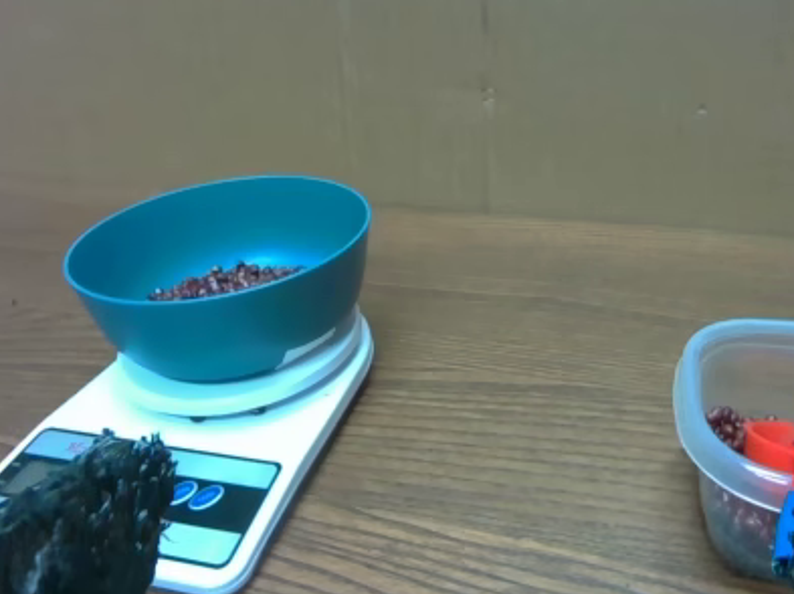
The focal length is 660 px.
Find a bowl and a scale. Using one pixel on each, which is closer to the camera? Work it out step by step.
Bowl: at (269, 221), depth ≈ 45.6 cm
Scale: at (247, 429), depth ≈ 34.1 cm
Depths: 34.1 < 45.6
Closer to the camera: scale
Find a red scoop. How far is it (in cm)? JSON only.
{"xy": [782, 445], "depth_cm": 27.7}
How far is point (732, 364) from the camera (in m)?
0.331
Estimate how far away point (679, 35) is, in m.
0.545
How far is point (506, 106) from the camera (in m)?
0.606
